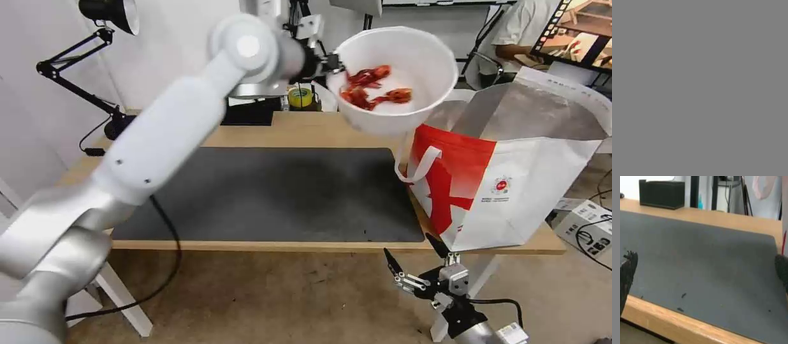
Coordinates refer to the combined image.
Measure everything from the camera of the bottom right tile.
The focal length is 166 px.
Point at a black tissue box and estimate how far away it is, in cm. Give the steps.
Location: (661, 194)
Opposite edges: (639, 194), (684, 195)
Size in the image = √((684 - 639)² + (195 - 194)²) = 45 px
Real size ≈ 23.1 cm
Distance = focal length · real size / size in the image = 166 · 23.1 / 45 = 85.2 cm
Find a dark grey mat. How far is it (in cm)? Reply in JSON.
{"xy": [666, 254], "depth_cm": 39.5}
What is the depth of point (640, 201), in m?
0.856
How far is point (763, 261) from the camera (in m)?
0.380
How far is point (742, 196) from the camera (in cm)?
292.7
